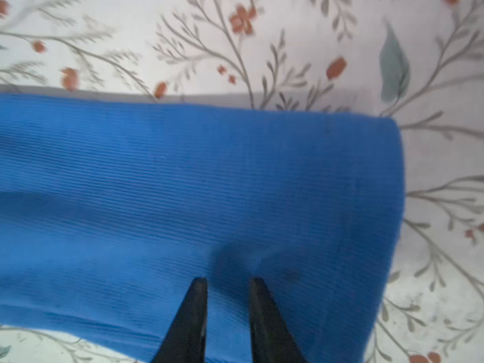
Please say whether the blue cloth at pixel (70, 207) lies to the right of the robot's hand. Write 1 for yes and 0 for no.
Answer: 0
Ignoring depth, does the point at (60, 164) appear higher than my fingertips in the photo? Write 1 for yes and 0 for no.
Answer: 1
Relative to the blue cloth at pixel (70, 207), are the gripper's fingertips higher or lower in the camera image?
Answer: lower
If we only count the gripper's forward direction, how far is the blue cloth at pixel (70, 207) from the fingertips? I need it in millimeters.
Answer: around 34 mm
